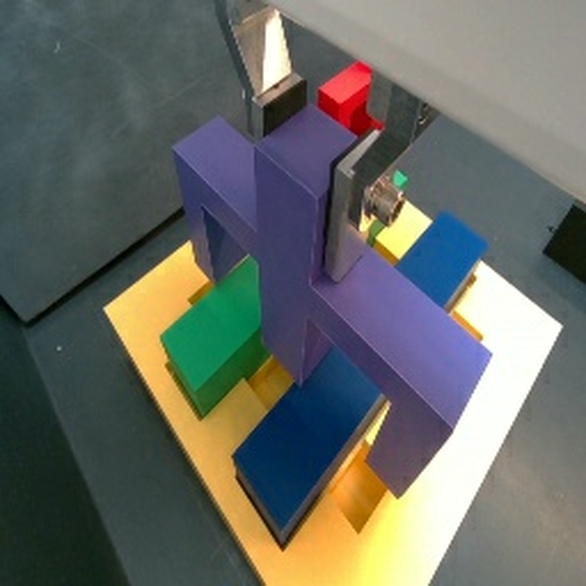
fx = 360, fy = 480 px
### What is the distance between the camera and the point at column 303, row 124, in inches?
Maybe 5.3 in.

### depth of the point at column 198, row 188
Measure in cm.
Roughly 17.8 cm from the viewpoint.

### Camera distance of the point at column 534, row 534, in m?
About 0.237 m from the camera.

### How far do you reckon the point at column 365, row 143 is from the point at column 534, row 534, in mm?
Around 244 mm, point to point.

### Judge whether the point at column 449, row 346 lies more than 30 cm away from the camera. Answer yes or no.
No

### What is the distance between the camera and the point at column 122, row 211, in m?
Maybe 0.335 m.

